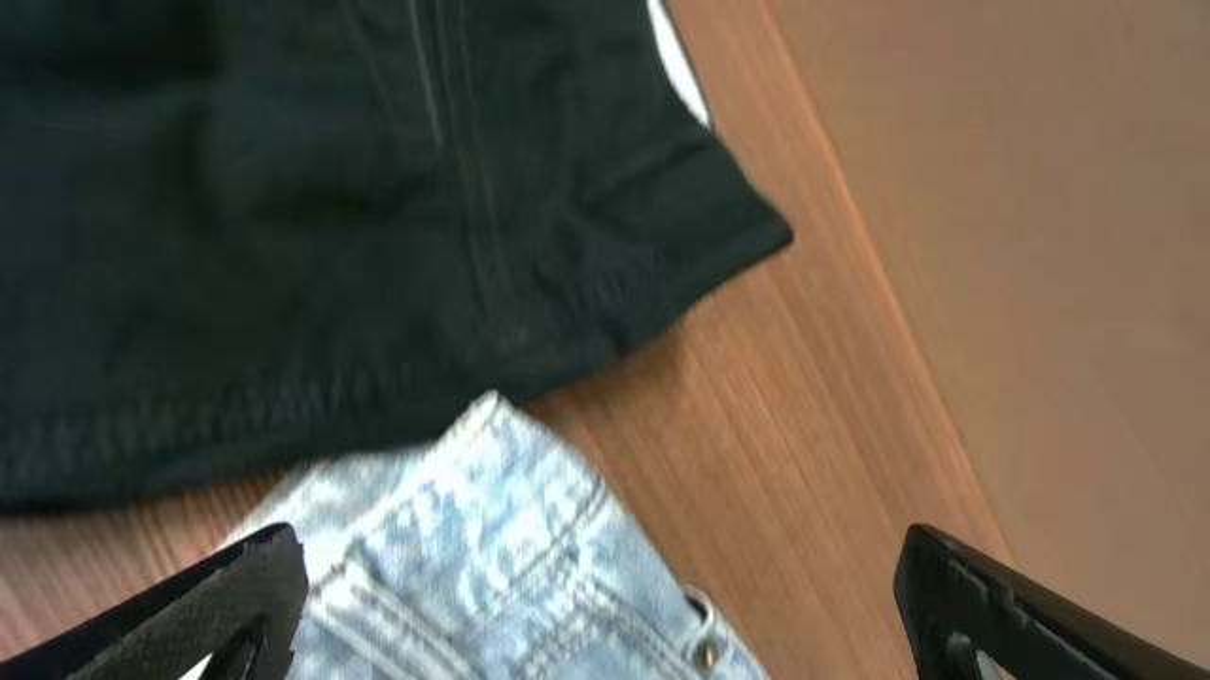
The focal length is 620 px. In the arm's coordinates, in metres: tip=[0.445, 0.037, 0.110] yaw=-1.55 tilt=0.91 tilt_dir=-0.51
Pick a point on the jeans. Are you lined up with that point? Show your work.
Jeans: pixel (488, 573)
Where the gripper would land, going straight down: (426, 543)
Offset right in the picture ≈ 0.018 m
Offset up in the picture ≈ -0.008 m
Picture right, in the arm's axes = (cos(yaw), sin(yaw)) = (cos(-1.55), sin(-1.55)) = (0.021, -1.000)
Picture up, in the arm's axes = (-sin(yaw), cos(yaw)) = (1.000, 0.021)
Move = offset right · picture right + offset up · picture up = 0.018 · (0.021, -1.000) + (-0.008) · (1.000, 0.021) = (-0.008, -0.018) m
Goal = tip + move = (0.445, 0.037) + (-0.008, -0.018) = (0.437, 0.019) m
Distance to move = √((-0.008)² + (-0.018)²) = 0.01970 m
Lined up (within 0.02 m)? 0.01970 < 0.02, so yes
